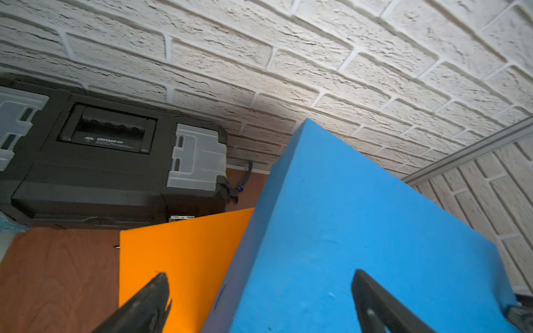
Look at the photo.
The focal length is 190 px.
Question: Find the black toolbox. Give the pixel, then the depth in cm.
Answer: <101, 172>, 29 cm

